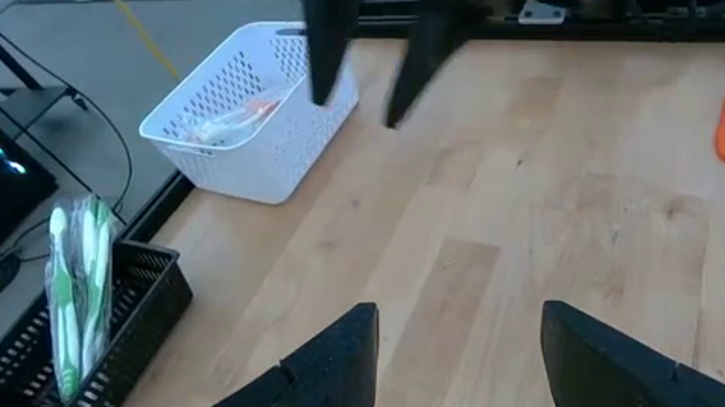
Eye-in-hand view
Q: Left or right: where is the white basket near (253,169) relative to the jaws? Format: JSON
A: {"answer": "left"}
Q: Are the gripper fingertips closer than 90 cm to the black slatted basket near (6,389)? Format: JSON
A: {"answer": true}
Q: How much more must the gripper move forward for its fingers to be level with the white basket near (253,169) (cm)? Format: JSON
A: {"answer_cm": 33.7}
